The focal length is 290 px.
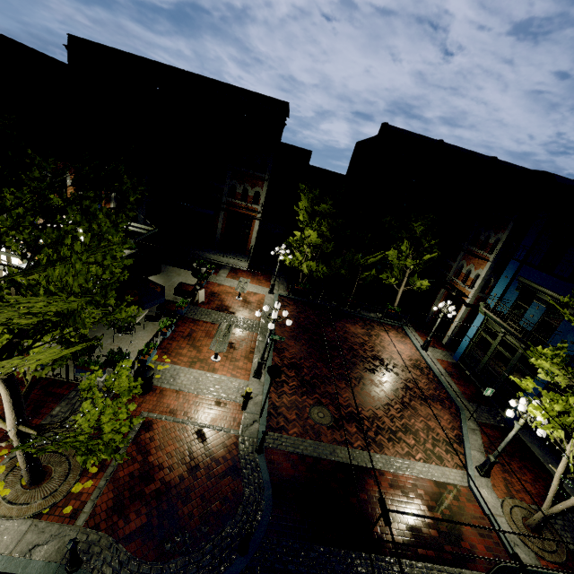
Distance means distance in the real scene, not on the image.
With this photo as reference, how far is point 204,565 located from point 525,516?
34.7ft

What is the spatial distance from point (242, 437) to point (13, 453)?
19.9 feet

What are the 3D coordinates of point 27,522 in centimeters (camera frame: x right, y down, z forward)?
(-575, 521, 636)

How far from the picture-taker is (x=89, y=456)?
540cm

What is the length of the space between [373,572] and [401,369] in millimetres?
14476

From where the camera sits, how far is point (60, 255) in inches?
180

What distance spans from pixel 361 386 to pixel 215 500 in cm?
841

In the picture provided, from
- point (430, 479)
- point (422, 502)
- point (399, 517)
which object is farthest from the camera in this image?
point (430, 479)

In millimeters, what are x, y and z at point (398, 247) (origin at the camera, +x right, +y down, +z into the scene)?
(7660, -2676, 19688)

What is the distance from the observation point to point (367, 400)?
43.2 feet

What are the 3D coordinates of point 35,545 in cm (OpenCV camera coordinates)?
(-531, 547, 606)

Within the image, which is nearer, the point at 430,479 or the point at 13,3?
the point at 430,479

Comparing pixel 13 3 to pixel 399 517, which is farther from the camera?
pixel 13 3

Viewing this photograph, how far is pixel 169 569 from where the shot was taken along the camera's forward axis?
6.36 m

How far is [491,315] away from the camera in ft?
50.7

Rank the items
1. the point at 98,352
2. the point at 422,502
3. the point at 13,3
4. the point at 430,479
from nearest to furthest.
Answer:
1. the point at 422,502
2. the point at 430,479
3. the point at 98,352
4. the point at 13,3

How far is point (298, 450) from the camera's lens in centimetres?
989

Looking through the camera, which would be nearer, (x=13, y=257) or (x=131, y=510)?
(x=131, y=510)

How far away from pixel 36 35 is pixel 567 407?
390ft

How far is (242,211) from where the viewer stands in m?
23.9

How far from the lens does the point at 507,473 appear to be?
11320mm

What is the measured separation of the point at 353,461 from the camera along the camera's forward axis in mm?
10086

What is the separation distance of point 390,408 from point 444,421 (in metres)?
2.63
